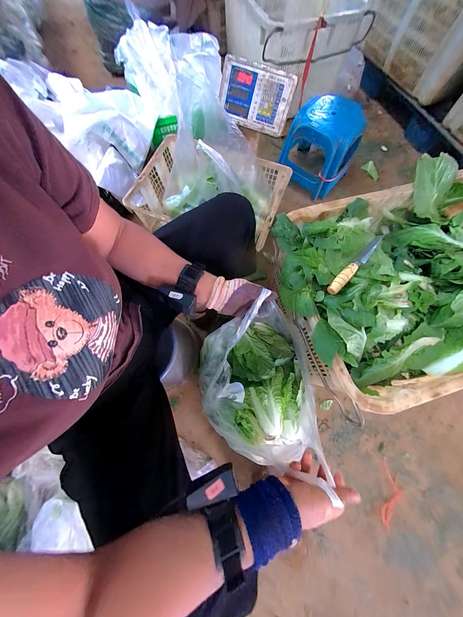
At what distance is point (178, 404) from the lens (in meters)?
0.700

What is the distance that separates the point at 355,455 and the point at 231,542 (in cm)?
61.8

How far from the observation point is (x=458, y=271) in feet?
1.508

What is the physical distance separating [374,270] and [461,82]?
1.196 metres

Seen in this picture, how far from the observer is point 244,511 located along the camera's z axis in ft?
0.855

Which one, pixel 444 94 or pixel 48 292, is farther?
pixel 444 94

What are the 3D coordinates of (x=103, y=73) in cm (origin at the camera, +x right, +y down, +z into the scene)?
(-80.1, -146.7, 126.2)

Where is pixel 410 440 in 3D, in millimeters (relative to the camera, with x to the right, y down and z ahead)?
(582, 428, 657)

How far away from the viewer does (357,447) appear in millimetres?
649

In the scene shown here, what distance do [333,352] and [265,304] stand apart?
15.6cm

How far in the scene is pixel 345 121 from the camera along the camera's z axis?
812 millimetres

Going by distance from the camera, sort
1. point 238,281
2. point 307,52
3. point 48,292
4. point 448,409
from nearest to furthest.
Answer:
point 48,292, point 238,281, point 448,409, point 307,52

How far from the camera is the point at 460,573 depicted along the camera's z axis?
0.547 meters

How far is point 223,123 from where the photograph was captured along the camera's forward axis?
0.595 metres

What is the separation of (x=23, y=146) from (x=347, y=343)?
49.0cm

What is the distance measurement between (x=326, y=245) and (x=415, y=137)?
114.4 cm

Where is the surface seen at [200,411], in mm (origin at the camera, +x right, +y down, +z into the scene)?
(-109, 360, 704)

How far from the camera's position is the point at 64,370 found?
0.206 m

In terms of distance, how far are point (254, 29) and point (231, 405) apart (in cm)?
147.9

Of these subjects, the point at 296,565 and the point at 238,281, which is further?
the point at 296,565

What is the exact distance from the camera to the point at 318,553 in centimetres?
56.1

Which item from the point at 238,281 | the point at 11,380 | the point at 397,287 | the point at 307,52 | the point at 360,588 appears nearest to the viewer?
the point at 11,380

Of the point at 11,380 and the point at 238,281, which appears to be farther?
the point at 238,281
